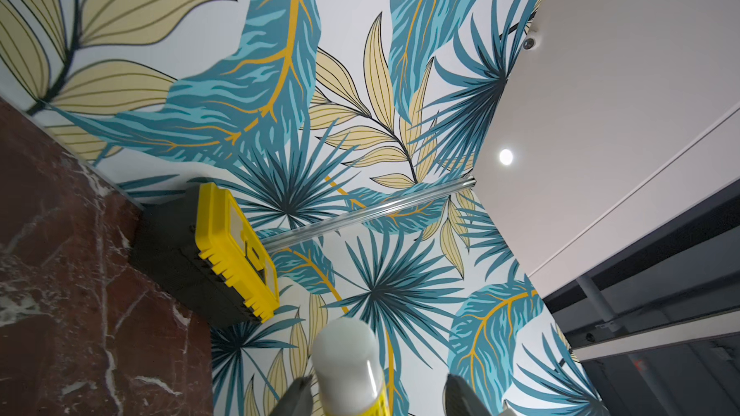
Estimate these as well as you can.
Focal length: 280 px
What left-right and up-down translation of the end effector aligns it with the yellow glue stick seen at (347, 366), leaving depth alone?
0.4 in left, 0.5 in up
